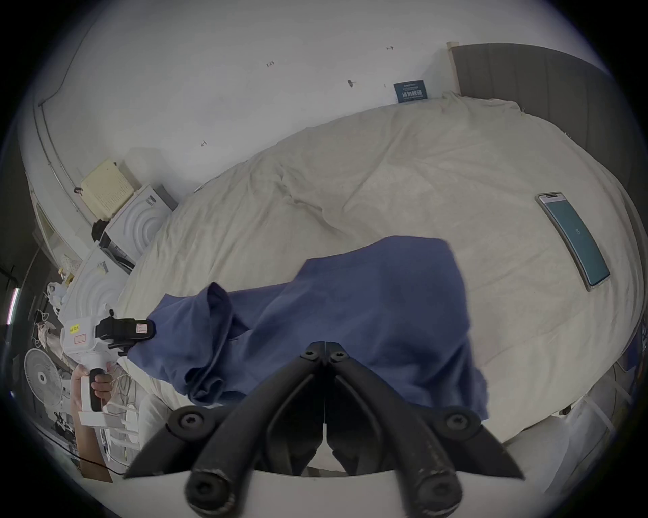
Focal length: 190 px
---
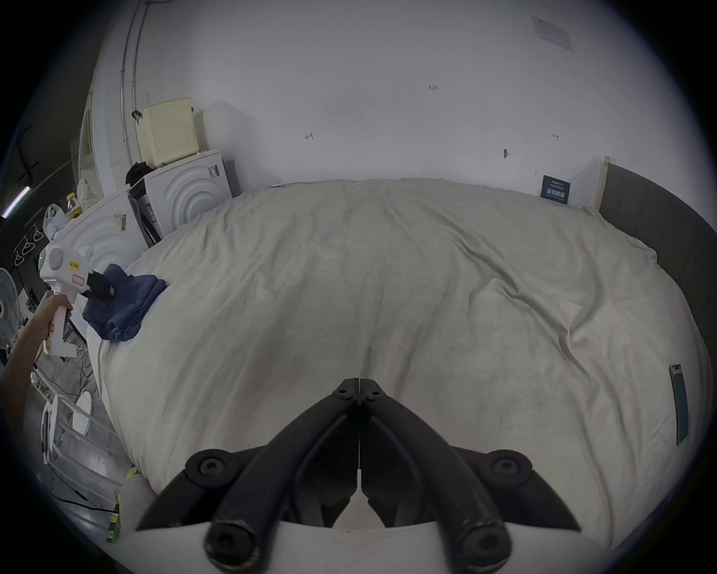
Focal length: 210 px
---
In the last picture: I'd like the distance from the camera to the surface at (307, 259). 353 mm
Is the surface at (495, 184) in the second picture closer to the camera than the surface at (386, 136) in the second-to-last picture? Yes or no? no
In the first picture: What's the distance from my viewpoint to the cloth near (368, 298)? 152 mm
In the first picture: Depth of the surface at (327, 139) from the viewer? 581 mm
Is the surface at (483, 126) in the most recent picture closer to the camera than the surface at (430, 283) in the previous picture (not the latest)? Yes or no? no
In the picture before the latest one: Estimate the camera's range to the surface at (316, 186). 358 mm
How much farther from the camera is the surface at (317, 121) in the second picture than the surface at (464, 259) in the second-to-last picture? 695 mm
